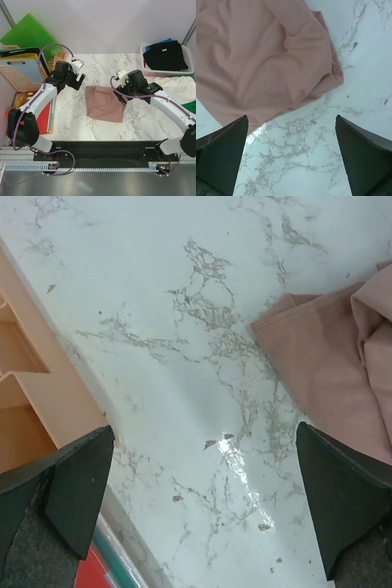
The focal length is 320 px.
1. Left/right offset of the shirt at 326,357 with respect to the end effector? I need it in cm. No need to be exact.
From here, 10 centimeters to the right.
2. What's the depth of the shirt at 326,357 in this frame? I need it in cm. No need to be exact.
Estimated at 28 centimeters.
